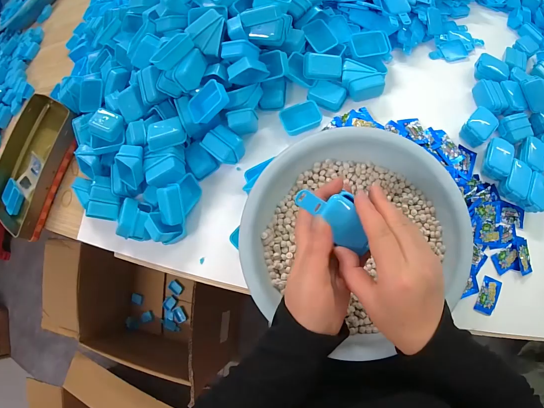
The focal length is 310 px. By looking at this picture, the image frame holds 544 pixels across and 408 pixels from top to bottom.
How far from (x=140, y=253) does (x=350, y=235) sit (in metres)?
0.34

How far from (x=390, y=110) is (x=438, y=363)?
0.36 metres

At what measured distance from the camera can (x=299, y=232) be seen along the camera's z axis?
270mm

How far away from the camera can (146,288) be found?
3.816ft

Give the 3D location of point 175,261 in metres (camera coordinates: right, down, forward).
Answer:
(-0.147, 0.082, 0.441)

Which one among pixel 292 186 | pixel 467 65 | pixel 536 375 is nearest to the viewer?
pixel 292 186

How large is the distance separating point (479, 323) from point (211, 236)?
414mm

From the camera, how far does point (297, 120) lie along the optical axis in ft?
1.49

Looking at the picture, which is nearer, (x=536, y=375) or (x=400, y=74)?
(x=400, y=74)

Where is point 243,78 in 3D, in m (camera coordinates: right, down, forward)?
(-0.047, -0.179, 0.415)

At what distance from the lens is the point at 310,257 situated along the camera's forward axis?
0.794 ft

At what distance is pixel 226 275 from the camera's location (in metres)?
0.42

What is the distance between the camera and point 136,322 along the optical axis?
3.653ft

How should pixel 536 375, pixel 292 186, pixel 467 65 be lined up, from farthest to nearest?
pixel 536 375
pixel 467 65
pixel 292 186

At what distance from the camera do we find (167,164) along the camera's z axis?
410 millimetres

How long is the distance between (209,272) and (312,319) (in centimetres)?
22.3

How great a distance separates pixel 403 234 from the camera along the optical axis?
0.760 feet

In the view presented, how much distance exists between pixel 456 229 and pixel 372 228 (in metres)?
0.15

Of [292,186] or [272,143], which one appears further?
[272,143]

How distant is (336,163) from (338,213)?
14.9 cm

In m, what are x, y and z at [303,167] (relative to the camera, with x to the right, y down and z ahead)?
(0.039, -0.046, 0.380)

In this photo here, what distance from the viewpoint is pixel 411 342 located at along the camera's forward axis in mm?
224

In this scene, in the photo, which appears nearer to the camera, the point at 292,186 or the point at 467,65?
the point at 292,186
